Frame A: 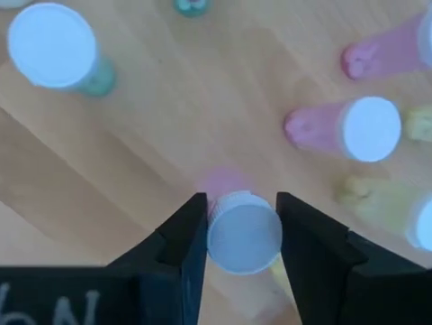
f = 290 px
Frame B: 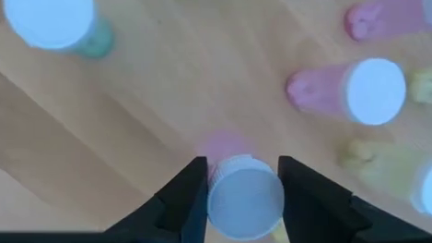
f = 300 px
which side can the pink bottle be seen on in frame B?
Right
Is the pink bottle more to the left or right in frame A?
Right
